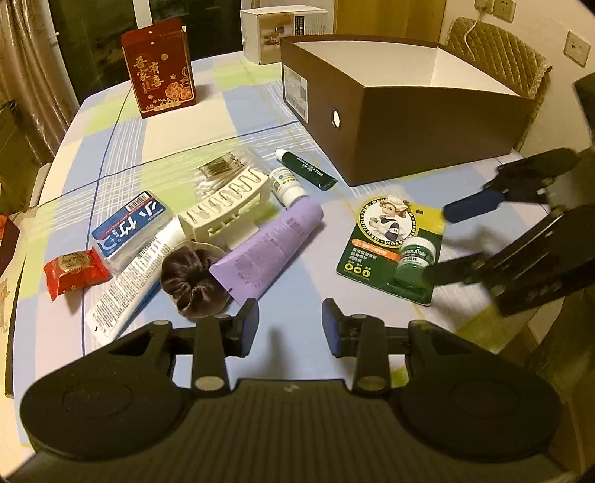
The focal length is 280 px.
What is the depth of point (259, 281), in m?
0.22
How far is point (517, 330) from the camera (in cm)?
18.8
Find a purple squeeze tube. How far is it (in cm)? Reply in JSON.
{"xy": [246, 270], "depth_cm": 21.6}
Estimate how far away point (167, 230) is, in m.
0.23
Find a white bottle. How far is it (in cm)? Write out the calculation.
Position in the image: (286, 187)
Edge pixels: (274, 193), (296, 179)
Size in the image = √((296 − 274)² + (193 − 179)²) = 26 px
Physical size ≈ 2.7 cm
Distance = focal length × physical size ÷ size in the image = 280 × 2.7 ÷ 26 = 29.1 cm
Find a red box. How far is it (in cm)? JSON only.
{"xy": [156, 51], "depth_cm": 33.6}
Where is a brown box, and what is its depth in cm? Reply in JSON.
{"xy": [389, 108], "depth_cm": 22.9}
